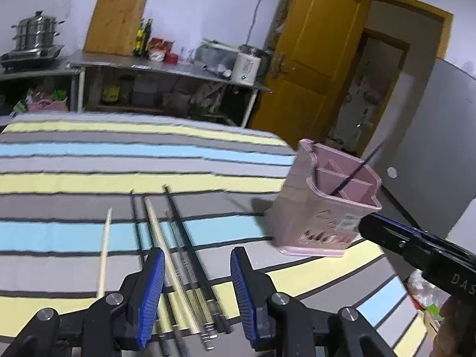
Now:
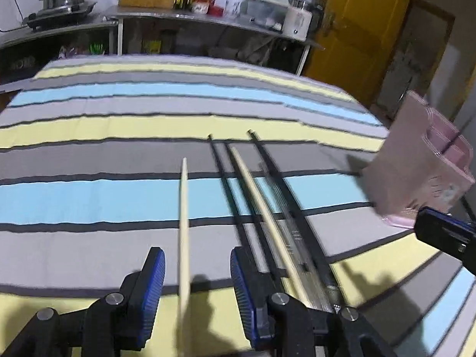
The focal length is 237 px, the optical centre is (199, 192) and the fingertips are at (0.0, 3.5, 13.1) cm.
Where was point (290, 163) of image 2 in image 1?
[192, 210]
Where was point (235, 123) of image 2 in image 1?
[155, 179]
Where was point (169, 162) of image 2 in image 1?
[99, 211]
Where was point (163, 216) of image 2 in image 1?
[91, 248]
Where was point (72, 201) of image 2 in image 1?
[34, 236]
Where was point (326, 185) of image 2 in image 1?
[222, 225]
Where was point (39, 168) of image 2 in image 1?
[10, 211]
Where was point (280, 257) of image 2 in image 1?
[170, 279]
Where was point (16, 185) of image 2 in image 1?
out of view
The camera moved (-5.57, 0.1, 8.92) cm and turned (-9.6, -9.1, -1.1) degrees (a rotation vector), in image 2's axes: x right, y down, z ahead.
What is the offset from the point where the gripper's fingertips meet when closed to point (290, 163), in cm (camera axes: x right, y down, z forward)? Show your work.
Same point in image 1: (192, 210)
Lens distortion: too large to triangulate
Estimated depth ≈ 25.0 cm
Right of the camera ≈ 10.3 cm
Down from the camera ≈ -3.2 cm
From the fingertips = (right, down, depth) − fingertips = (10.3, -3.2, 25.0) − (0.0, 3.5, 13.1) = (10.3, -6.7, 11.9) cm
Between the fingers? no
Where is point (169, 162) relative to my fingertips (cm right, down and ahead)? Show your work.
Same point in image 1: (99, 211)
Lens distortion: too large to triangulate
Estimated depth ≈ 22.1 cm
Right of the camera = (x − centre x) × depth ÷ focal length = (169 − 199) × 22.1 ÷ 237 = -2.8 cm
Down from the camera = (y − centre y) × depth ÷ focal length = (162 − 192) × 22.1 ÷ 237 = -2.8 cm
From the fingertips = (right, down, depth) − fingertips = (-2.8, -2.8, 22.1) − (0.0, 3.5, 13.1) = (-2.8, -6.3, 9.0) cm
Between the fingers? no
